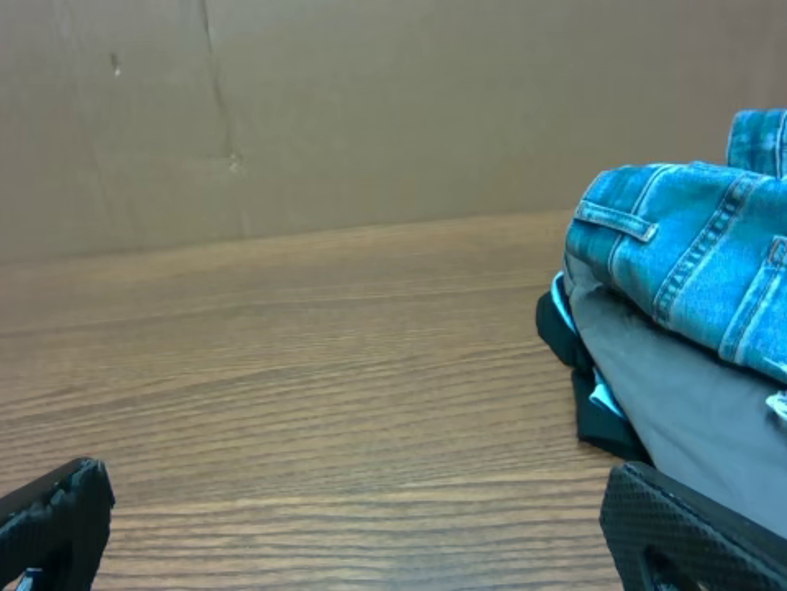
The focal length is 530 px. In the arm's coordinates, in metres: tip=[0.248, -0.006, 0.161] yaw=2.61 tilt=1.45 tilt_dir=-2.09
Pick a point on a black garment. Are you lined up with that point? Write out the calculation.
Black garment: at (594, 411)
Going straight down, the gripper lands: below the picture
Offset right in the picture ≈ 0.129 m
Offset up in the picture ≈ 0.175 m
Picture right, in the arm's axes = (cos(yaw), sin(yaw)) = (cos(2.61), sin(2.61)) = (-0.862, 0.507)
Picture up, in the arm's axes = (-sin(yaw), cos(yaw)) = (-0.507, -0.862)
Move = offset right × picture right + offset up × picture up = 0.129 × (-0.862, 0.507) + 0.175 × (-0.507, -0.862) = (-0.200, -0.085) m
Goal = tip + move = (0.248, -0.006) + (-0.200, -0.085) = (0.048, -0.091) m
Distance to move = √((-0.200)² + (-0.085)²) = 0.217 m
Lined up (within 0.02 m)? 0.217 ≥ 0.02, so no
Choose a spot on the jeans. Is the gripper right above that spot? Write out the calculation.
Jeans: at (738, 248)
Going straight down, the gripper lands: below the picture
Offset right in the picture ≈ 0.201 m
Offset up in the picture ≈ 0.196 m
Picture right, in the arm's axes = (cos(yaw), sin(yaw)) = (cos(2.61), sin(2.61)) = (-0.862, 0.507)
Picture up, in the arm's axes = (-sin(yaw), cos(yaw)) = (-0.507, -0.862)
Move = offset right × picture right + offset up × picture up = 0.201 × (-0.862, 0.507) + 0.196 × (-0.507, -0.862) = (-0.273, -0.067) m
Goal = tip + move = (0.248, -0.006) + (-0.273, -0.067) = (-0.025, -0.073) m
Distance to move = √((-0.273)² + (-0.067)²) = 0.281 m
Lined up (within 0.02 m)? 0.281 ≥ 0.02, so no
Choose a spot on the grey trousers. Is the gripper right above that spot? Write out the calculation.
Grey trousers: at (705, 437)
Going straight down, the gripper lands: below the picture
Offset right in the picture ≈ 0.166 m
Offset up in the picture ≈ 0.129 m
Picture right, in the arm's axes = (cos(yaw), sin(yaw)) = (cos(2.61), sin(2.61)) = (-0.862, 0.507)
Picture up, in the arm's axes = (-sin(yaw), cos(yaw)) = (-0.507, -0.862)
Move = offset right × picture right + offset up × picture up = 0.166 × (-0.862, 0.507) + 0.129 × (-0.507, -0.862) = (-0.208, -0.027) m
Goal = tip + move = (0.248, -0.006) + (-0.208, -0.027) = (0.040, -0.033) m
Distance to move = √((-0.208)² + (-0.027)²) = 0.210 m
Lined up (within 0.02 m)? 0.210 ≥ 0.02, so no
